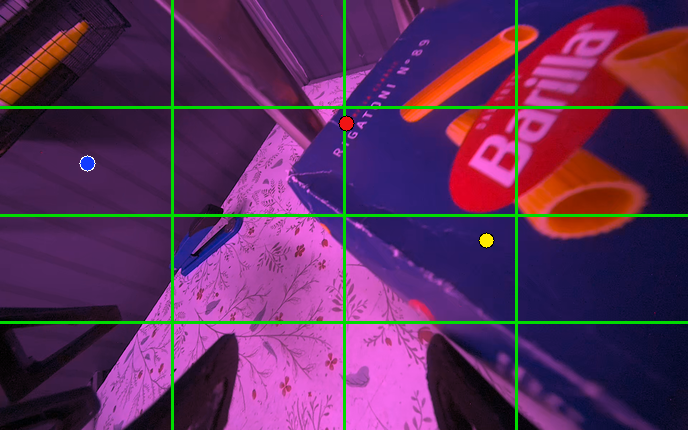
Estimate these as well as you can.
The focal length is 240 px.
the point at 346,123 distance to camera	14.1 cm
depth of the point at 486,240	6.8 cm
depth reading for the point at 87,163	40.8 cm
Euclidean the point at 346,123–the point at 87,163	50.1 cm
